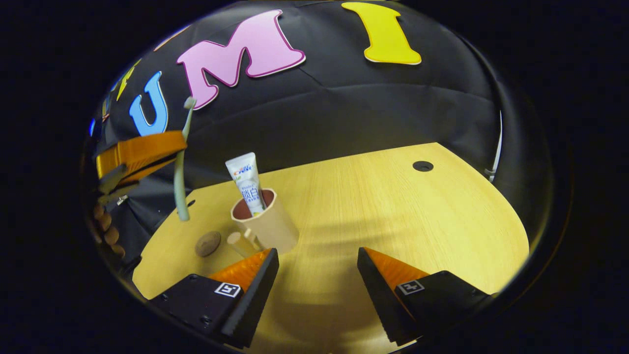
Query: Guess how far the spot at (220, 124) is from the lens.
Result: 39cm.
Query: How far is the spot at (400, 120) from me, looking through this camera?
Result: 37cm.
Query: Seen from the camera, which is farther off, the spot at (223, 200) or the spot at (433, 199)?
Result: The spot at (223, 200) is deeper.
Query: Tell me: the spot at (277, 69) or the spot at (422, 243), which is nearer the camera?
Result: Looks like the spot at (422, 243).
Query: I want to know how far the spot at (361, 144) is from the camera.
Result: I'd estimate 44cm.
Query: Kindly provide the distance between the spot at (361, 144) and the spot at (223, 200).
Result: approx 50cm
